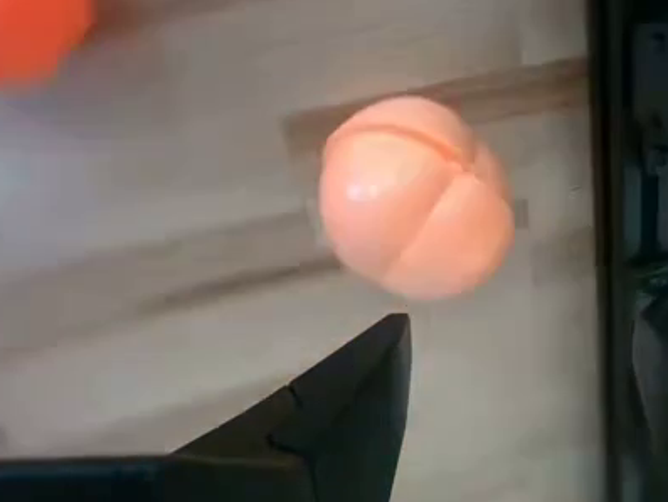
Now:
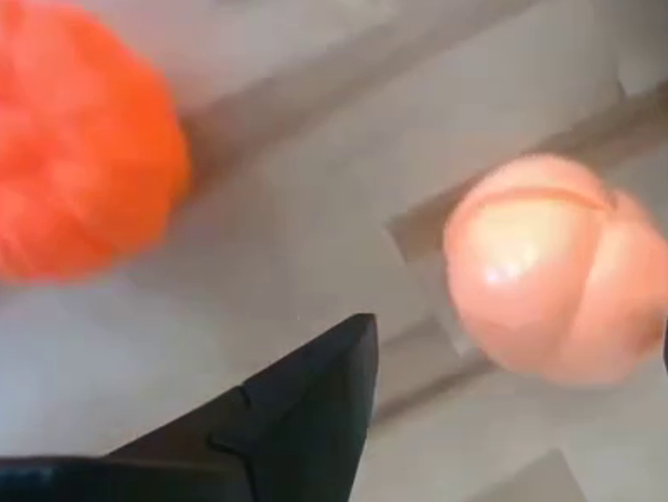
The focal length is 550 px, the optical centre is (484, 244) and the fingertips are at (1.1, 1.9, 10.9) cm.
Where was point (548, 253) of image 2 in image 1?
[404, 186]
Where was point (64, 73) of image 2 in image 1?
out of view
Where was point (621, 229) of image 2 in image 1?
[470, 182]
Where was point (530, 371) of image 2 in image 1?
[370, 275]
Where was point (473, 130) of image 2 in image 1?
[375, 56]
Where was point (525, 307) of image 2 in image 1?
[375, 224]
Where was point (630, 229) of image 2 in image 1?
[477, 184]
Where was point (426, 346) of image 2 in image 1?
[292, 234]
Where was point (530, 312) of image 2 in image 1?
[378, 229]
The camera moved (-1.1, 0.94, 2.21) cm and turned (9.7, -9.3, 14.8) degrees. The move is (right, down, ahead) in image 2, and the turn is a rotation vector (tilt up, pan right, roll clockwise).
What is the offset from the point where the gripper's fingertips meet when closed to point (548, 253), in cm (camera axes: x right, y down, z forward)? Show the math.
Same point in image 1: (404, 186)
Lens distortion: small
Corrected for the turn = (404, 186) rotated by (-9.7, 9.3, -14.8) degrees = (493, 289)
Parallax in x = 493 - 548 = -55 px
Pixels from centre = 493 - 484 = 9 px
Depth = (focal length × move right - pixels from centre × move ahead) / parallax = (550 × (-1.1) - 9 × 2.21) / (-55) = (-605 - 19.89) / (-55) = -624.89 / (-55) = 11.4 cm
Right of the camera = (x - centre x) × depth / focal length = (548 - 484) × 11.4 / 550 = 1.3 cm
Down from the camera = (y - centre y) × depth / focal length = (253 - 244) × 11.4 / 550 = 0.2 cm
Offset = (right, down, depth) - fingertips = (1.3, 0.2, 11.4) - (1.1, 1.9, 10.9) = (0.2, -1.7, 0.5) cm
Between the fingers? maybe
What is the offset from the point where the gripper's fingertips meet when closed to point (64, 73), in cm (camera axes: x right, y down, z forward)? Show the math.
Same point in image 1: out of view, so can't triangulate
Estimated depth ≈ 9.0 cm
Right of the camera = (x - centre x) × depth / focal length = (64 - 484) × 9.0 / 550 = -6.9 cm
Down from the camera = (y - centre y) × depth / focal length = (73 - 244) × 9.0 / 550 = -2.8 cm
Offset = (right, down, depth) - fingertips = (-6.9, -2.8, 9.0) - (1.1, 1.9, 10.9) = (-8.0, -4.7, -1.9) cm
Between the fingers? no
